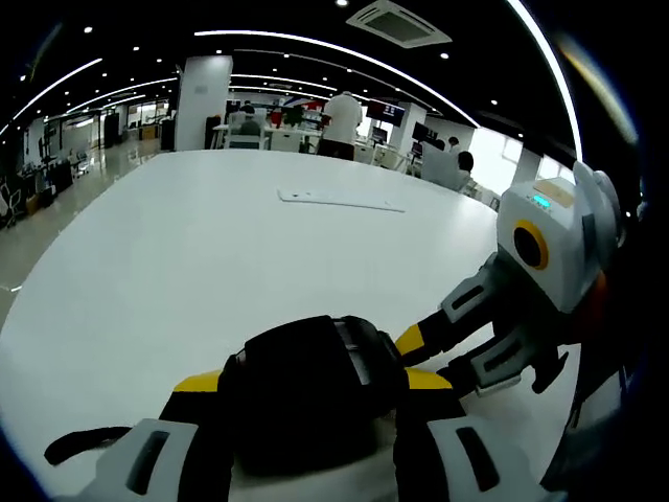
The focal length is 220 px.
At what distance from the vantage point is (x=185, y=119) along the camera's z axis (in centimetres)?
344.4

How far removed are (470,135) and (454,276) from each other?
702.4 centimetres

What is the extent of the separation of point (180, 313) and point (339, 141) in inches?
105.85

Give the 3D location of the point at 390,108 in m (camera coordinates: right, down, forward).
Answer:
(1.474, -3.457, 3.834)

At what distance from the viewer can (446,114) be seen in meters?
4.868

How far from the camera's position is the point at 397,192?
1.992ft

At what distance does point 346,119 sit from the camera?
2239mm

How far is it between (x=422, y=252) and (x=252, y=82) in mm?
7138

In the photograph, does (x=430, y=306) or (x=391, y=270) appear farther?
(x=391, y=270)

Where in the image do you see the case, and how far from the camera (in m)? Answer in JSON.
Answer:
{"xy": [314, 392], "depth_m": 0.063}

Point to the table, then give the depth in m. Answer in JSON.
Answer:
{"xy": [282, 256], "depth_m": 0.248}

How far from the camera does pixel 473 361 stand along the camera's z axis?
0.351 ft

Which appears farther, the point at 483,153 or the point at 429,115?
the point at 429,115

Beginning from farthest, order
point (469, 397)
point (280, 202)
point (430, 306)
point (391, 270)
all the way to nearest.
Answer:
point (280, 202), point (391, 270), point (430, 306), point (469, 397)

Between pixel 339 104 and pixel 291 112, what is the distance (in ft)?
5.114

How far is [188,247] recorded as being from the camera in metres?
0.225

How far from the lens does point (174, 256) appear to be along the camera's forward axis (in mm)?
207

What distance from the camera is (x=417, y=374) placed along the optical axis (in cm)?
9.2

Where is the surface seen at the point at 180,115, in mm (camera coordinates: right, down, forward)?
(-3201, -3338, 3324)
